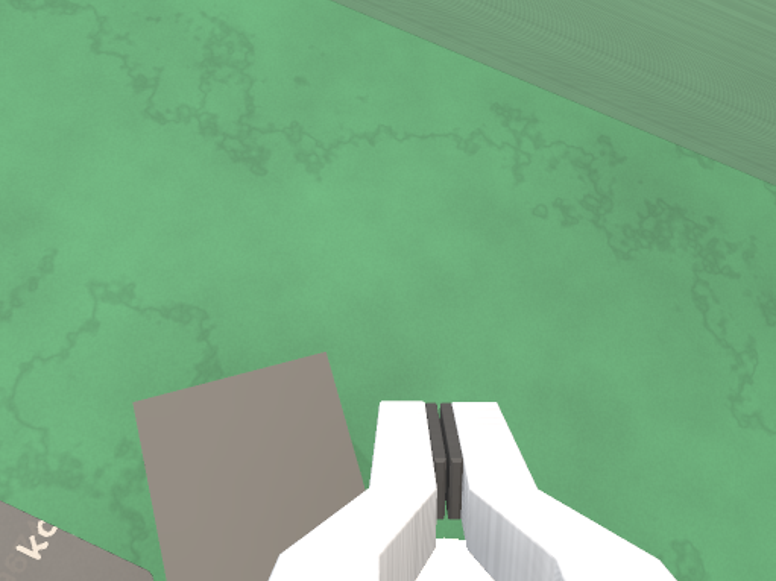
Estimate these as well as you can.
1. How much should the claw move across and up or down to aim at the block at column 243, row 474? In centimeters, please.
Left 3.9 cm; down 1.3 cm.
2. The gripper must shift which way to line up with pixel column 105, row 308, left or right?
Left.
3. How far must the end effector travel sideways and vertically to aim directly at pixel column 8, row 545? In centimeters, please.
Left 10.0 cm; down 4.6 cm.
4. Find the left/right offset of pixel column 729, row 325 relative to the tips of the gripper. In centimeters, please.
Right 10.2 cm.
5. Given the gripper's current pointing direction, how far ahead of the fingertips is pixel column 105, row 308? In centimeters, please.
5.6 cm.
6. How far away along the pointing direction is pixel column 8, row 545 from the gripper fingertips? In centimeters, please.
1.5 cm.
